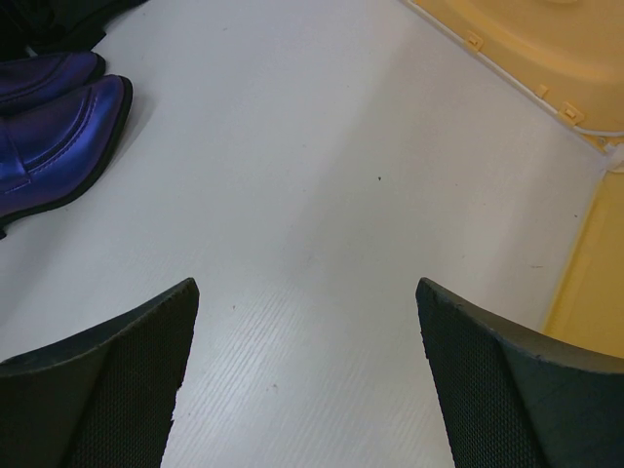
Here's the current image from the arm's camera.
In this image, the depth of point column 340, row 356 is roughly 34 cm.
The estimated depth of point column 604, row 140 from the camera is 35 cm.
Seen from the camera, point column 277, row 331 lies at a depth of 36 cm.
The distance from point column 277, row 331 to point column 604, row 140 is 35 cm.
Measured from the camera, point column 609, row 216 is 34 cm away.
